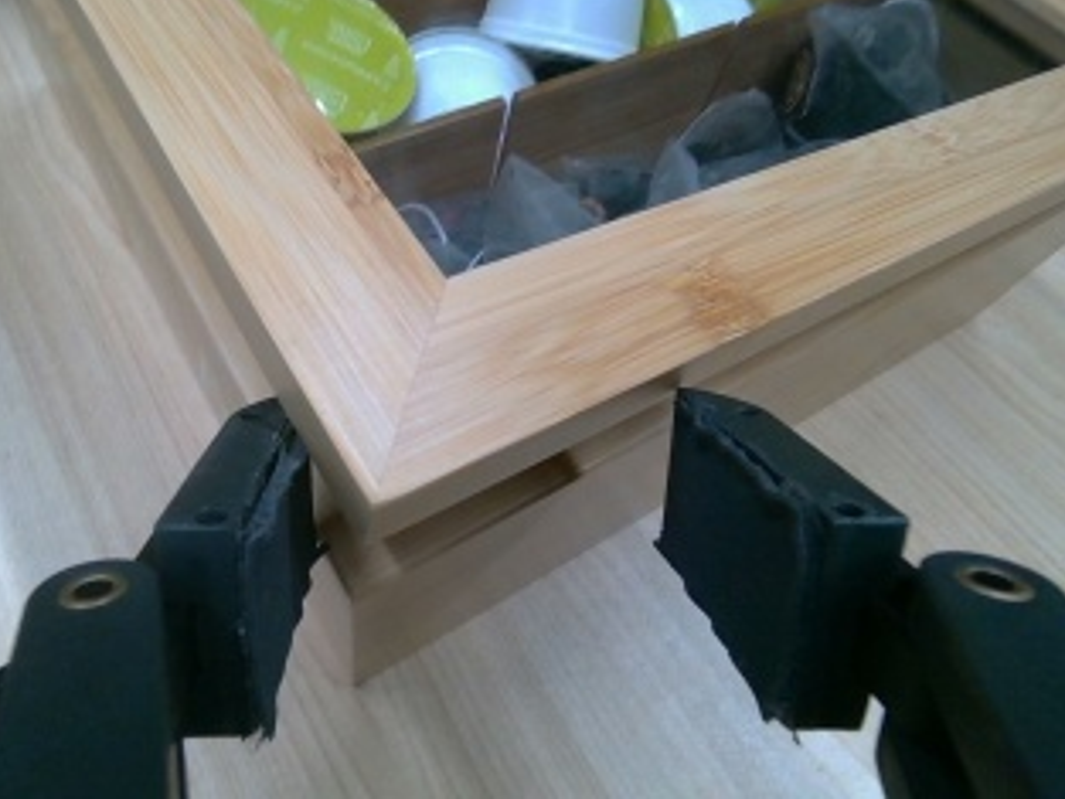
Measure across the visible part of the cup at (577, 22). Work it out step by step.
Real size ≈ 4.3 cm
Edges: (481, 22), (641, 22)
Apparent size = 641 − 481 = 160 px
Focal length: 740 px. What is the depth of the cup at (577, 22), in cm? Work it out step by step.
Distance from the camera = focal length × real size ÷ apparent size = 740 × 4.3 ÷ 160 = 19.9 cm
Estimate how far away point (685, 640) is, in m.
0.178
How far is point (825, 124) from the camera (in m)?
0.190
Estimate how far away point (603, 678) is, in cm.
17.2
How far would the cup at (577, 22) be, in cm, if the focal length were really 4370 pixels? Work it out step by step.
Distance from the camera = focal length × real size ÷ apparent size = 4370 × 4.3 ÷ 160 = 117.4 cm
